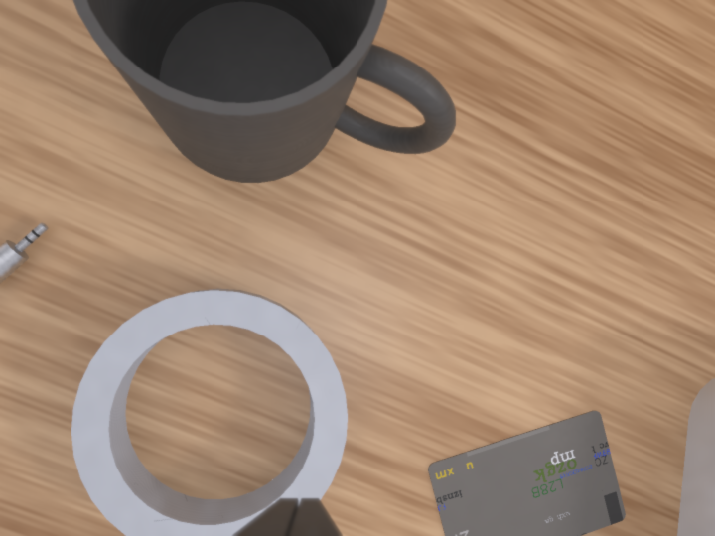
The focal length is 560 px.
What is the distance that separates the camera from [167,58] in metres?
0.230

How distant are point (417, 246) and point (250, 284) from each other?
0.075 m

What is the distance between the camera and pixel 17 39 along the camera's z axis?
0.225 m

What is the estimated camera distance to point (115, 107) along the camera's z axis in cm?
23.0

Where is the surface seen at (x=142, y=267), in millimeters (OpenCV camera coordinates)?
(-89, 0, 231)

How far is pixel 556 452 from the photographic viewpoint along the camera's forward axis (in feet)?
0.845

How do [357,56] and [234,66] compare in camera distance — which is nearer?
[357,56]

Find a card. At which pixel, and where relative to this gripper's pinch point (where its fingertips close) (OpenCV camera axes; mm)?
[531, 483], offset (90, 54, 153)

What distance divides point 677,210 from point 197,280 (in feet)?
0.743

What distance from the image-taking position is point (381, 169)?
247 millimetres

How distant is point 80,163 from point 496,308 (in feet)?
0.617

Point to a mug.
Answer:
[263,68]

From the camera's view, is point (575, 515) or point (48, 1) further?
point (575, 515)

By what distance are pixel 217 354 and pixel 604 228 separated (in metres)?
0.185

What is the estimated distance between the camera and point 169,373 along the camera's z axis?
0.763 feet

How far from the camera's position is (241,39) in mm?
234

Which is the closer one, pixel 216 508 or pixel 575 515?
pixel 216 508

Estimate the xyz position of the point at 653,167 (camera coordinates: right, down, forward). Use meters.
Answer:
(0.142, -0.048, 0.267)

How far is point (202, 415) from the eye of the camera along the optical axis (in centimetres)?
23.5
